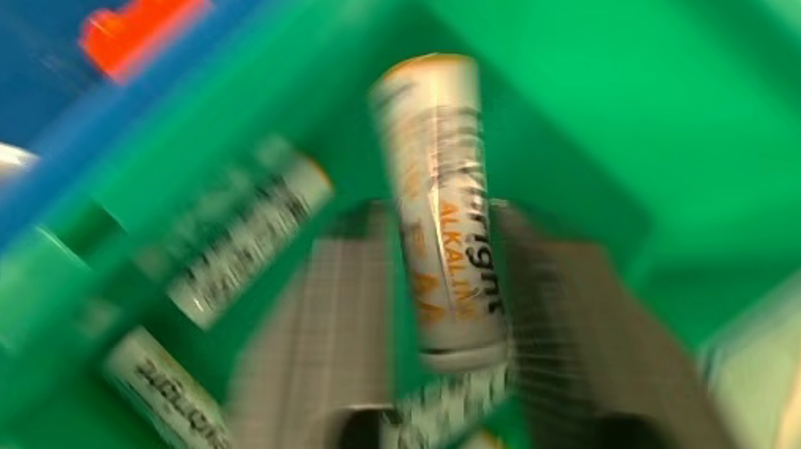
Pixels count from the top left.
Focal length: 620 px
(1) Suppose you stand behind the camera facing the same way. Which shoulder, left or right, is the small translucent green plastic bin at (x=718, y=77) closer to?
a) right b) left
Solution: a
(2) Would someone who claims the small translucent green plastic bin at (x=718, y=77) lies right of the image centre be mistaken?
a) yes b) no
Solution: b
